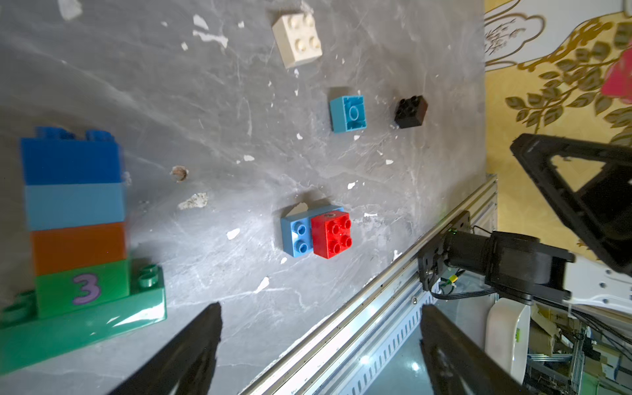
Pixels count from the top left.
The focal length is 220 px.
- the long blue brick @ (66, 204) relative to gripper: 0.12 m to the left, then 0.04 m up, then 0.03 m forward
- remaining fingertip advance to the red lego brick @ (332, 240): 0.09 m
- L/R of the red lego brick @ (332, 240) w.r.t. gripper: Right
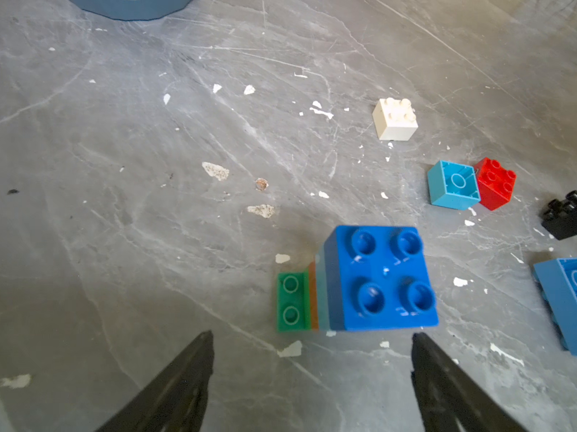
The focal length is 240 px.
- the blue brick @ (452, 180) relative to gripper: 0.12 m to the right, then 0.02 m up, then 0.13 m forward
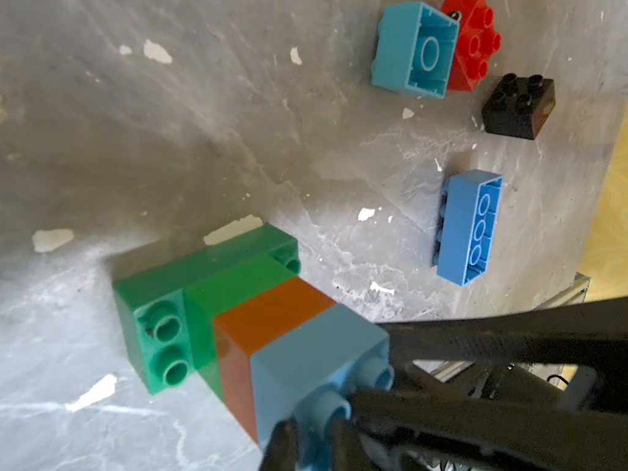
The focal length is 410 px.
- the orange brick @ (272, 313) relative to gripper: 0.01 m to the left, then 0.01 m up, then 0.03 m forward
